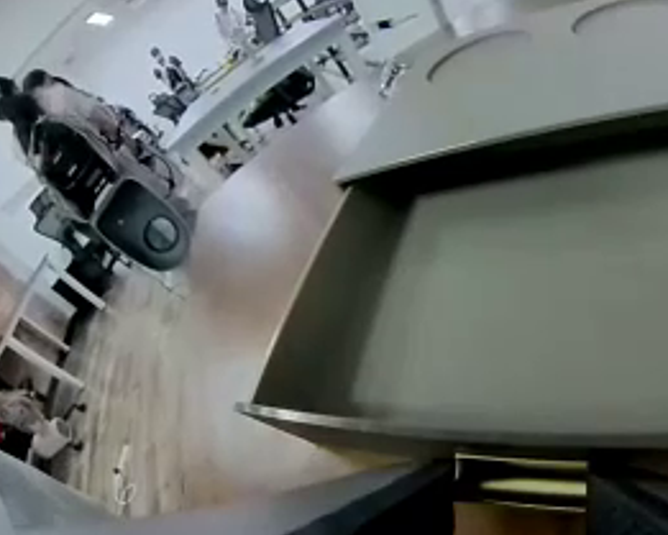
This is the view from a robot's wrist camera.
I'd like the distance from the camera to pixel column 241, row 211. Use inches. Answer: 18.7 inches
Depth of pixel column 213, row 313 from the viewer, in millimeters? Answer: 353 millimeters
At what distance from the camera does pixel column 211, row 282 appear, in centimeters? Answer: 39.9 centimeters
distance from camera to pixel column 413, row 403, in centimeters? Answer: 12.6 centimeters
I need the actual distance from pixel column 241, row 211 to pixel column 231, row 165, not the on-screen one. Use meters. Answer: 3.518 meters
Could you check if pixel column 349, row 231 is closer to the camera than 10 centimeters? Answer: No
